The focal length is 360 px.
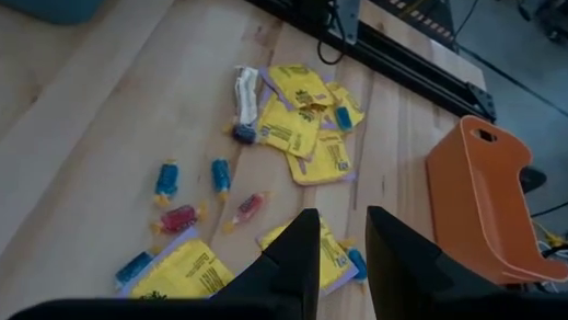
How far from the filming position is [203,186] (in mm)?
343

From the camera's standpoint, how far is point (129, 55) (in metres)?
0.379

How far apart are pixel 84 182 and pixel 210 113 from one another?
140 millimetres

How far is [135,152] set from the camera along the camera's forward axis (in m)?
0.331

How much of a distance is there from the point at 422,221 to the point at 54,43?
1.480 ft

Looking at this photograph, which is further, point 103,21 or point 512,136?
point 512,136

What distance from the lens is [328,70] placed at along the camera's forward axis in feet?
1.668

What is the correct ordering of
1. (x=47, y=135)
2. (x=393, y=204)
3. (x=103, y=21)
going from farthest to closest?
(x=393, y=204) → (x=103, y=21) → (x=47, y=135)

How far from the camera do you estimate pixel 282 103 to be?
16.64 inches

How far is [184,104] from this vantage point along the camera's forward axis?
0.379m

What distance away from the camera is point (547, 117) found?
9.145 ft

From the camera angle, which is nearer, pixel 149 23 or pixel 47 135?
pixel 47 135

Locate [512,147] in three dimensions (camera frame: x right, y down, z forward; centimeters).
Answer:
(32.8, -1.8, 49.3)

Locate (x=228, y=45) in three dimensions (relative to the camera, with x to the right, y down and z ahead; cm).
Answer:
(-6.9, -14.3, 44.7)

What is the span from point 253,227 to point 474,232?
238 mm

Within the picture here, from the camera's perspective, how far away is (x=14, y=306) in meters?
0.246

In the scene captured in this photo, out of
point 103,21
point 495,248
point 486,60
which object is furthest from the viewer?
point 486,60

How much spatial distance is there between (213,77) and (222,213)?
0.541 feet

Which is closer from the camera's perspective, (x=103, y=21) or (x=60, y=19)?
(x=60, y=19)

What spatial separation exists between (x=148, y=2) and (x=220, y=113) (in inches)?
6.51

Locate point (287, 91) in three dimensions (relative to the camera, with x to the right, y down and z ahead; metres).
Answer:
(0.004, -0.082, 0.430)

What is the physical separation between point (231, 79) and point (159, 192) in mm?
171

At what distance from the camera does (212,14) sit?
462mm
